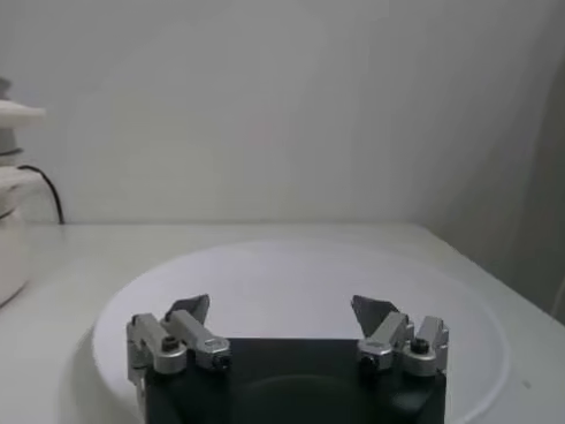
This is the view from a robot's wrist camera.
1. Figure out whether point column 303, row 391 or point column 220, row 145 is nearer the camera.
Point column 303, row 391
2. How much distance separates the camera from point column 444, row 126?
Approx. 65.9 centimeters
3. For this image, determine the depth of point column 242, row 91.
Approx. 61.9 centimeters
